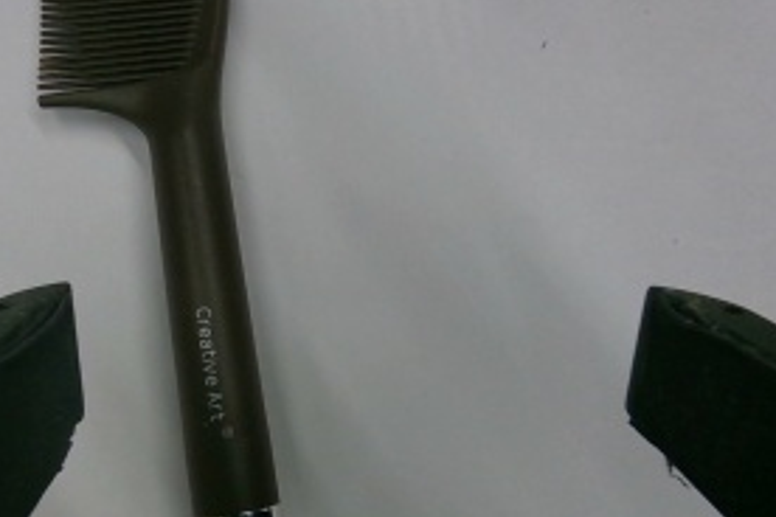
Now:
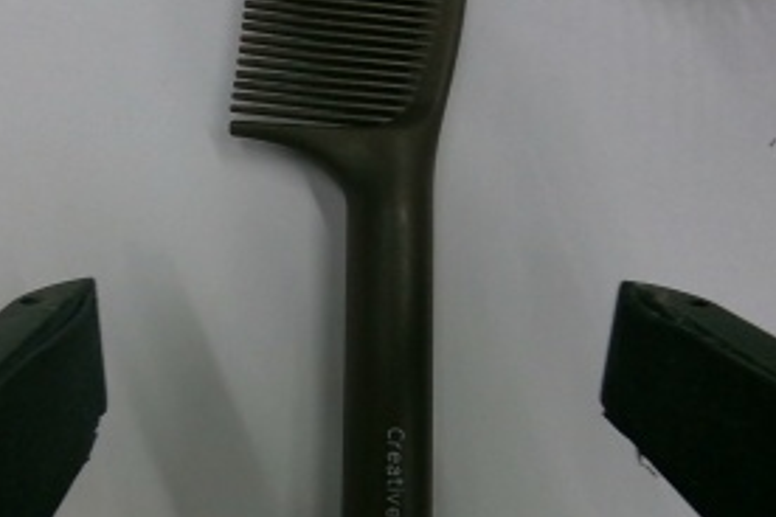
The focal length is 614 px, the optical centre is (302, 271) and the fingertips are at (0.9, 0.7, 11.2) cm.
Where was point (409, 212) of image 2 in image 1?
[194, 131]
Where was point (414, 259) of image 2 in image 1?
[206, 173]
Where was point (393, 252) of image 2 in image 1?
[186, 170]
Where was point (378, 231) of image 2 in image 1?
[173, 157]
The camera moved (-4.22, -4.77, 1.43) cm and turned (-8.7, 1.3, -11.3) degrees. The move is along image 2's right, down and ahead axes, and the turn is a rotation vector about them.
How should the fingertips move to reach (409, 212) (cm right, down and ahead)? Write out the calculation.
Match in image 1: (194, 131)
Lens distortion: small
Without the rotation = (194, 131) rotated by (8.7, -1.3, 11.3) degrees = (214, 7)
Parallax in y = 7 - 212 = -205 px
Pixels from centre = 7 - 271 = -264 px
Depth = (focal length * move down - pixels from centre * move ahead) / parallax = (614 * (-4.77) - (-264) * 1.43) / (-205) = (-2928.78 - (-377.52)) / (-205) = -2551.26 / (-205) = 12.4 cm
Right of the camera = (x - centre x) * depth / focal length = (409 - 302) * 12.4 / 614 = 2.2 cm
Down from the camera = (y - centre y) * depth / focal length = (212 - 271) * 12.4 / 614 = -1.2 cm
Offset = (right, down, depth) - fingertips = (2.2, -1.2, 12.4) - (0.9, 0.7, 11.2) = (1.3, -1.9, 1.2) cm
If I closed now, would that point be between the fingertips? no
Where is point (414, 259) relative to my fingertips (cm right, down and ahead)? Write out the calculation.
Match in image 1: (206, 173)
Lens distortion: small
Without the rotation = (206, 173) rotated by (8.7, -1.3, 11.3) degrees = (219, 55)
Parallax in y = 55 - 259 = -204 px
Pixels from centre = 55 - 271 = -216 px
Depth = (focal length * move down - pixels from centre * move ahead) / parallax = (614 * (-4.77) - (-216) * 1.43) / (-204) = (-2928.78 - (-308.88)) / (-204) = -2619.9 / (-204) = 12.8 cm
Right of the camera = (x - centre x) * depth / focal length = (414 - 302) * 12.8 / 614 = 2.3 cm
Down from the camera = (y - centre y) * depth / focal length = (259 - 271) * 12.8 / 614 = -0.3 cm
Offset = (right, down, depth) - fingertips = (2.3, -0.3, 12.8) - (0.9, 0.7, 11.2) = (1.4, -1.0, 1.6) cm
If I closed now, would that point be between the fingertips? no
